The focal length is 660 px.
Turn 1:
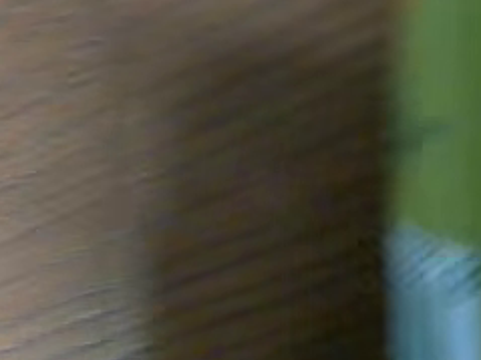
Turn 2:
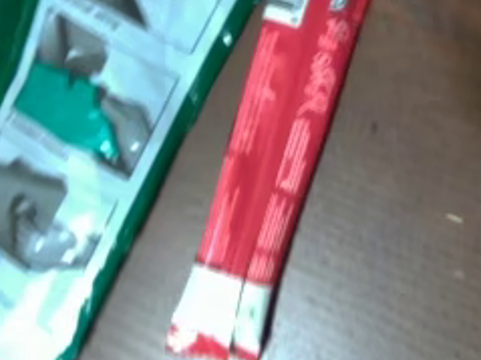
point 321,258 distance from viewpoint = 219 millimeters
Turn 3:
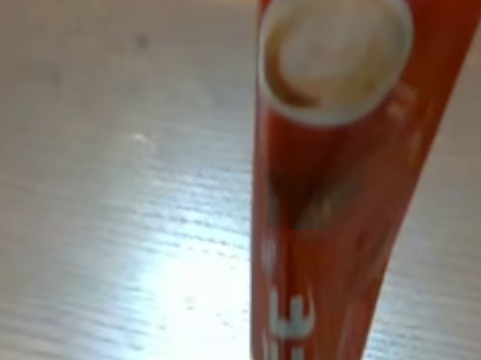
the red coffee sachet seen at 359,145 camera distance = 74 millimeters
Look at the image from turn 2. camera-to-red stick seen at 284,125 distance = 210 millimeters
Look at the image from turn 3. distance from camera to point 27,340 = 287 millimeters
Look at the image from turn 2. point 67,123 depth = 227 millimeters
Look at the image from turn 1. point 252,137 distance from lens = 100 millimeters
